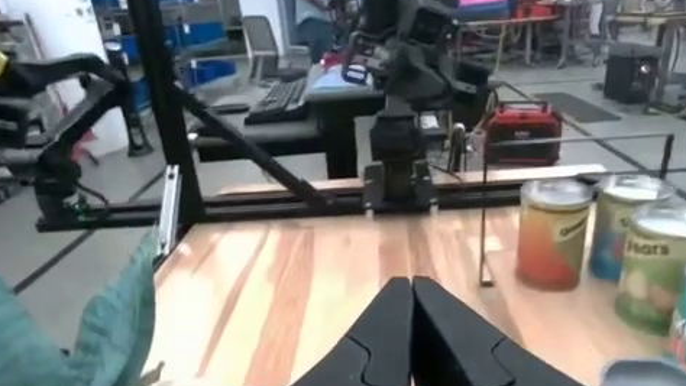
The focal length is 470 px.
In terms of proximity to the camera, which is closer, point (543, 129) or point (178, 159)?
point (178, 159)

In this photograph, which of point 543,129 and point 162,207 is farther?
point 543,129

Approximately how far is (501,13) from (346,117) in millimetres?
406

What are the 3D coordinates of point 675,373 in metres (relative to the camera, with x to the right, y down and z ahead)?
(0.220, 0.120, 0.291)

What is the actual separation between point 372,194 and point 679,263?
0.508m

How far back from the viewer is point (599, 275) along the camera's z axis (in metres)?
0.486

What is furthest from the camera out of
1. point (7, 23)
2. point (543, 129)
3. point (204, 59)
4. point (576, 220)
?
point (204, 59)

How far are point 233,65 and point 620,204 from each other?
4.978 metres

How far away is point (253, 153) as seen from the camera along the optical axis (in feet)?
2.781

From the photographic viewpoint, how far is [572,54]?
5.124 metres

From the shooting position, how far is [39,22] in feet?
13.875

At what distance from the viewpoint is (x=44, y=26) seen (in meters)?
4.258

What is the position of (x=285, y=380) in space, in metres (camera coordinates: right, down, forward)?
(-0.056, 0.187, 0.459)

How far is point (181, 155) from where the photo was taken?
821mm

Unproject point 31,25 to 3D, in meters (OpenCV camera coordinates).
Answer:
(-2.657, -1.427, 4.196)

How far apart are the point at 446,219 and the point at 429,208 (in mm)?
42

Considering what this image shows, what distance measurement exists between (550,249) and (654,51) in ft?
16.785

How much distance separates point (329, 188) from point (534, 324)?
0.556 m

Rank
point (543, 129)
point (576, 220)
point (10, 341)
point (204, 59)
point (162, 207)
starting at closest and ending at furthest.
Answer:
point (10, 341) → point (576, 220) → point (162, 207) → point (543, 129) → point (204, 59)

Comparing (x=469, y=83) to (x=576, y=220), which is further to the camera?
(x=469, y=83)

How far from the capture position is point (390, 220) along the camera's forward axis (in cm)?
79.5

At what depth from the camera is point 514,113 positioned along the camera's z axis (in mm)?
3437

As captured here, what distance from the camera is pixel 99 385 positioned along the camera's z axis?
0.252 m
